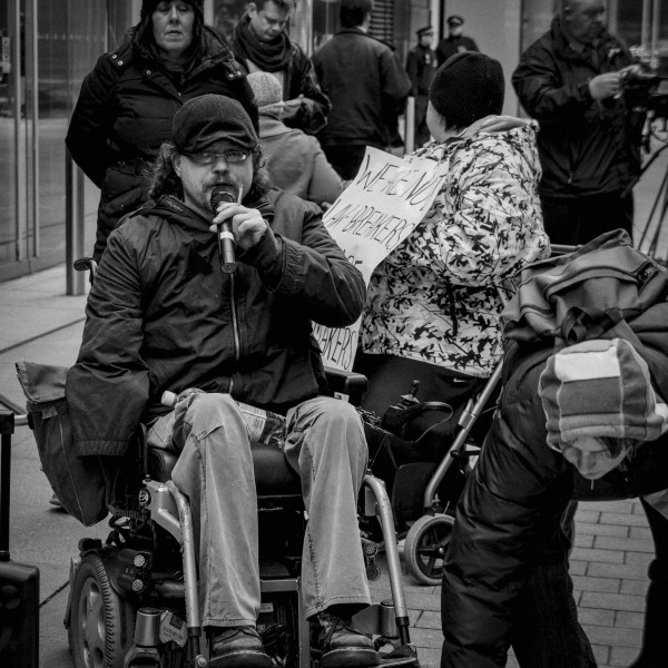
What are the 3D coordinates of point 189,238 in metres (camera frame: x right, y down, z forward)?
(-0.41, -0.27, 6.67)

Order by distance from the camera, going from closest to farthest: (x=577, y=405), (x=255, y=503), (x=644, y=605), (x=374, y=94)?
1. (x=577, y=405)
2. (x=255, y=503)
3. (x=644, y=605)
4. (x=374, y=94)

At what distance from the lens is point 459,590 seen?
5.25 m

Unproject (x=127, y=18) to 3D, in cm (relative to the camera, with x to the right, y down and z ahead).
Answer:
(-166, -254, 1862)

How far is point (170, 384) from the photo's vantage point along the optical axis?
21.3ft

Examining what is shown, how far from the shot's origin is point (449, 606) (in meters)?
5.29

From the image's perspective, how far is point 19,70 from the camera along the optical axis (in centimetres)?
1713

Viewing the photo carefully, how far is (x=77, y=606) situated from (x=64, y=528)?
2187 mm

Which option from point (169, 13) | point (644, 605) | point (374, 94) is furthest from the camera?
point (374, 94)

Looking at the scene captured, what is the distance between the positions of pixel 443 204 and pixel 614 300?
124 inches

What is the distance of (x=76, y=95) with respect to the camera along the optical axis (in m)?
19.5

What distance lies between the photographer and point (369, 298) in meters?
8.40

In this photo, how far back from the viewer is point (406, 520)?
8358 millimetres

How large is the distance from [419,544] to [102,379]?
6.99ft

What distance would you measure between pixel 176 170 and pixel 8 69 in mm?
10212

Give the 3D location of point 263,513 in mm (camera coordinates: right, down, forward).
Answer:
(-190, 483, 6224)

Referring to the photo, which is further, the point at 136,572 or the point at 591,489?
the point at 136,572

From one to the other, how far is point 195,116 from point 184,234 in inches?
13.5

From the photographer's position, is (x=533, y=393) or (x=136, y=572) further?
(x=136, y=572)

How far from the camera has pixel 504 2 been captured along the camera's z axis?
109 ft

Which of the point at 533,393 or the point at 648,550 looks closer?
the point at 533,393

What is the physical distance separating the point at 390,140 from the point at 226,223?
486 inches

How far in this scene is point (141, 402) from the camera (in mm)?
6260
